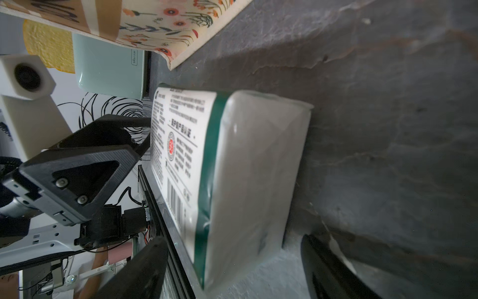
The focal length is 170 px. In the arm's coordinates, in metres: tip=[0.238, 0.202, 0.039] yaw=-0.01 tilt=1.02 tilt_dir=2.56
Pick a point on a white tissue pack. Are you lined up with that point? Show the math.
White tissue pack: at (228, 141)
Spot straight below the gripper: (235, 244)
Offset right in the image ≈ 0.024 m, after correcting for the viewing angle (in raw pixels, the point is left of the landing spot)
Offset up in the image ≈ 0.052 m
Image right, in the arm's axes = (cos(yaw), sin(yaw)) = (cos(-0.01), sin(-0.01)) = (1.000, -0.010)
Image up, in the arm's axes = (-sin(yaw), cos(yaw)) = (0.010, 1.000)
Move = offset right × image right + offset up × image up = 0.024 × (1.000, -0.010) + 0.052 × (0.010, 1.000) = (0.025, 0.052) m
Target = tip + move = (0.238, 0.202) + (0.025, 0.052) = (0.263, 0.254) m
Length of the move = √(0.025² + 0.052²) = 0.058 m
Lined up (within 0.02 m)? 0.058 ≥ 0.02, so no
